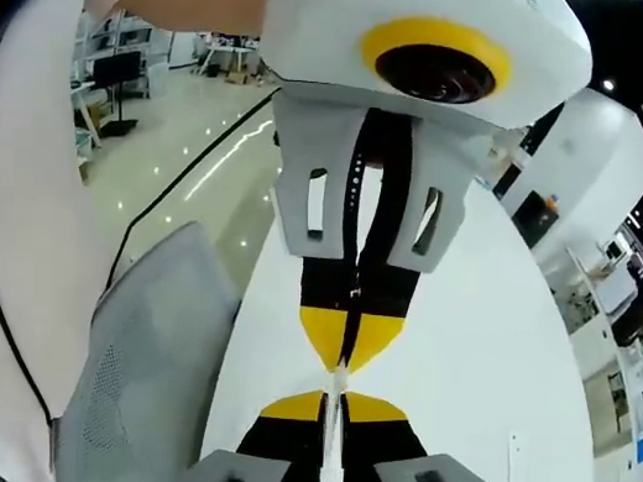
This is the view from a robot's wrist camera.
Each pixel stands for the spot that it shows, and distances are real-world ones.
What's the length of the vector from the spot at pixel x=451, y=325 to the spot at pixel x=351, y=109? That's roughly 56.3 cm.
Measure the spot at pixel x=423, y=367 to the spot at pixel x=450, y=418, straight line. approx 11.5 cm
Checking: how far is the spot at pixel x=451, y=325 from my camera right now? The spot at pixel x=451, y=325 sits about 50.6 cm away.
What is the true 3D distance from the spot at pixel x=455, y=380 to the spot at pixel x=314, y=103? I'd say 52.5 cm.
